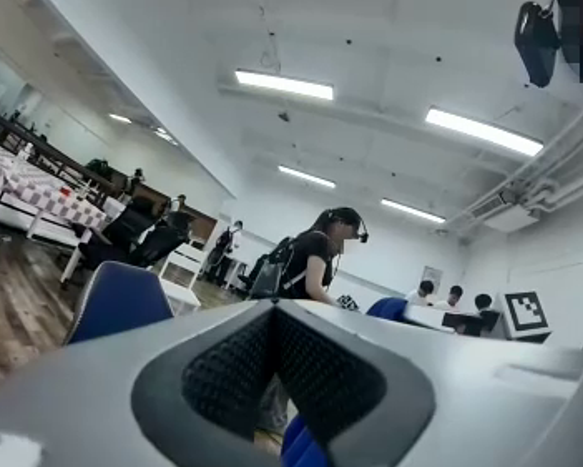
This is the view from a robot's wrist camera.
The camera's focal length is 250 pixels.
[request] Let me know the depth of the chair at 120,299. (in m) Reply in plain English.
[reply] The depth of the chair at 120,299 is 0.791m.
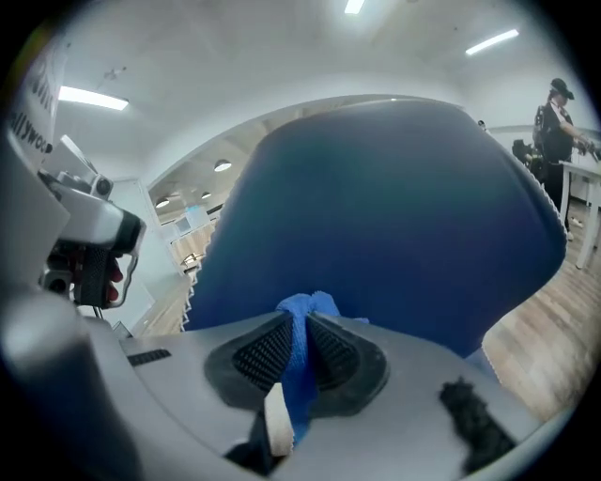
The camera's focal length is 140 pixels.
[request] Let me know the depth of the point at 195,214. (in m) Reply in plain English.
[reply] The depth of the point at 195,214 is 1.608m.
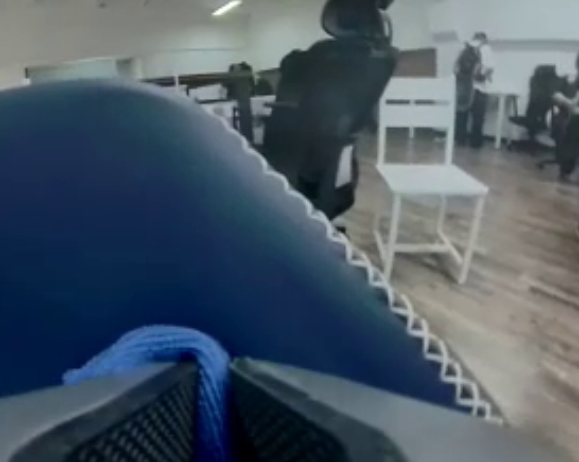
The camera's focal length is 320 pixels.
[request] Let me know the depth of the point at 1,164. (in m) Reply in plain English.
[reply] The depth of the point at 1,164 is 0.076m.
